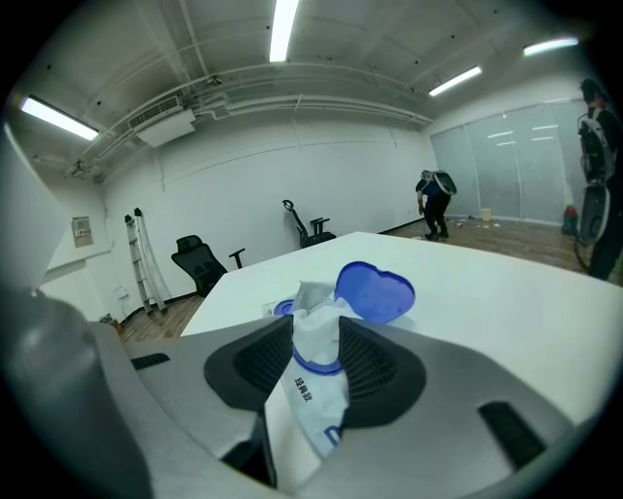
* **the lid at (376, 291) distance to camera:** 15.8 cm.
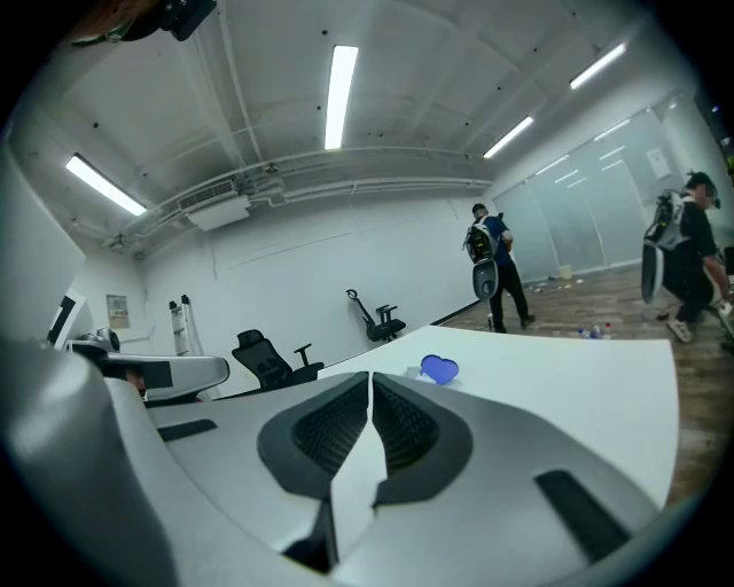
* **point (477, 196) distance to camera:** 397.5 cm.
